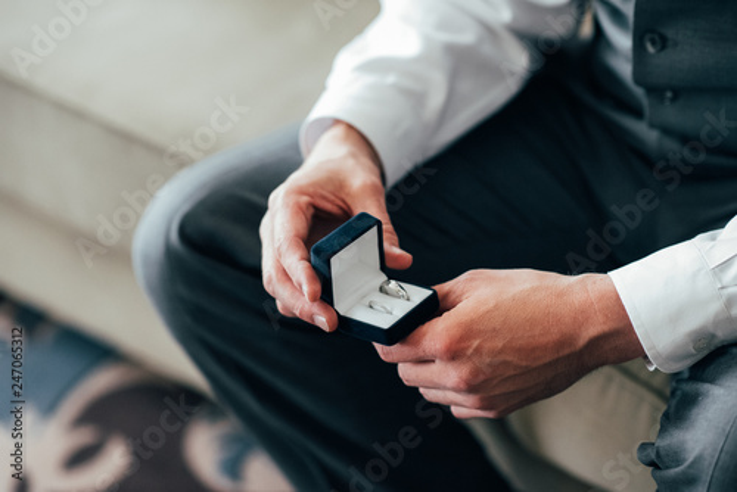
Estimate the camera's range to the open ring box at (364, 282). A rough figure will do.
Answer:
Approximately 62 cm.
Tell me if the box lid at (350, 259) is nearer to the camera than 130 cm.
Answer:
Yes
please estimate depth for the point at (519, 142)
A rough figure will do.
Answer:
Estimated at 76 cm.
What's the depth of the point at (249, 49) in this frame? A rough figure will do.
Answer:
About 93 cm.
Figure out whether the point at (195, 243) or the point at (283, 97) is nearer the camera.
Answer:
The point at (195, 243), I think.
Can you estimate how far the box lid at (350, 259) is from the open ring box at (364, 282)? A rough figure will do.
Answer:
It comes to 2 cm.
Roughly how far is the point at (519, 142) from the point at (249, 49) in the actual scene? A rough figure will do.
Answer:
26 cm
